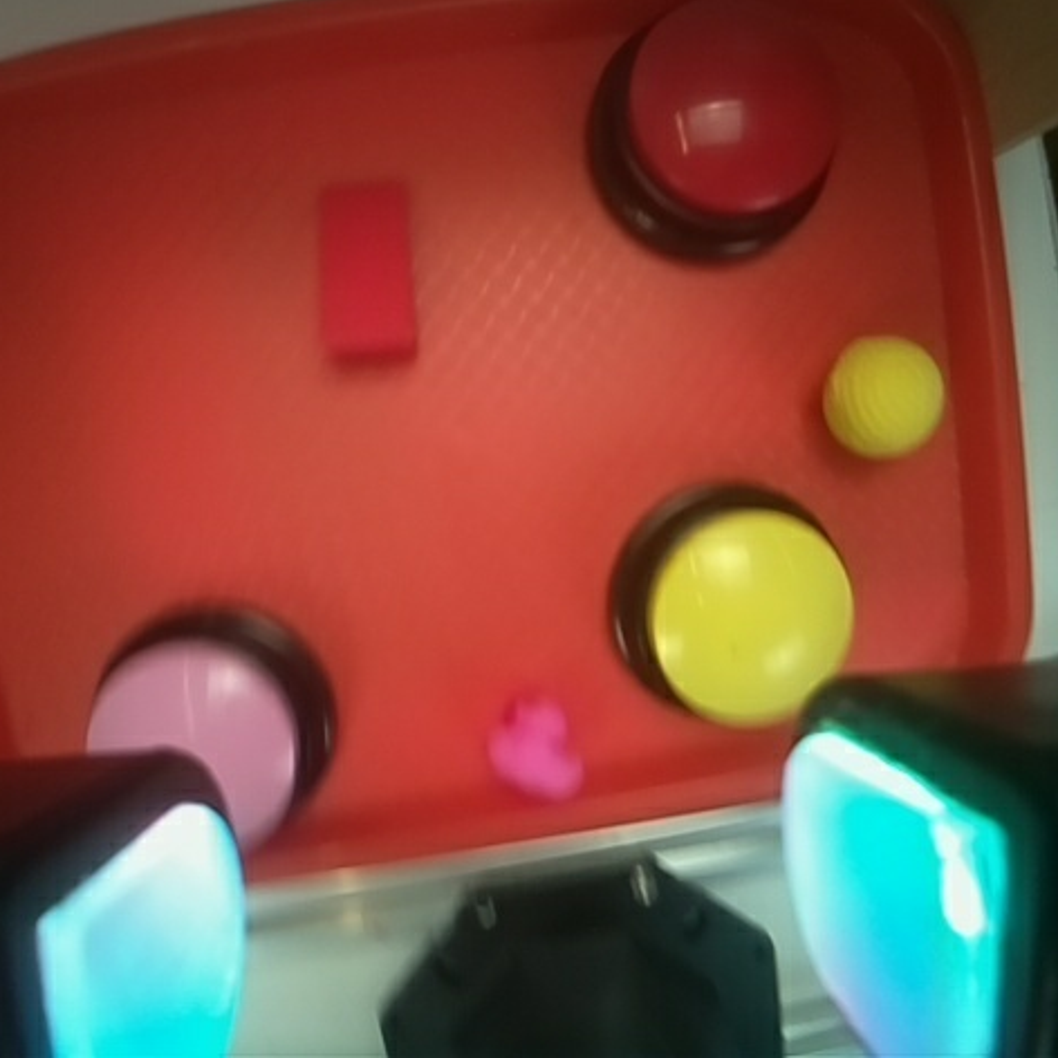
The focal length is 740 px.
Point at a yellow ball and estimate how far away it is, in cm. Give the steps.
Pixel: (884, 397)
Edge pixels: (823, 397), (944, 397)
Span in pixels = 944 - 823 = 121 px
True span ≈ 3.7 cm
Distance from the camera = focal length · true span / span in pixels = 740 · 3.7 / 121 = 22.6 cm
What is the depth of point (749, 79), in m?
0.22
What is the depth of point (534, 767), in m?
0.25
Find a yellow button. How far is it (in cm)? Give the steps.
Pixel: (749, 608)
Edge pixels: (674, 689), (824, 539)
Span in pixels = √((824 - 674)² + (689 - 539)²) = 212 px
True span ≈ 6.9 cm
Distance from the camera = focal length · true span / span in pixels = 740 · 6.9 / 212 = 24.1 cm
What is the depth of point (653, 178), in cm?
22.6
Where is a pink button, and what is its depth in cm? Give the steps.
Pixel: (196, 698)
Edge pixels: (116, 669), (294, 781)
Span in pixels = √((294 - 116)² + (781 - 669)²) = 210 px
True span ≈ 6.6 cm
Distance from the camera = focal length · true span / span in pixels = 740 · 6.6 / 210 = 23.3 cm
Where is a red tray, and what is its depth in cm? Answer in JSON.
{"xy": [122, 429], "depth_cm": 25.3}
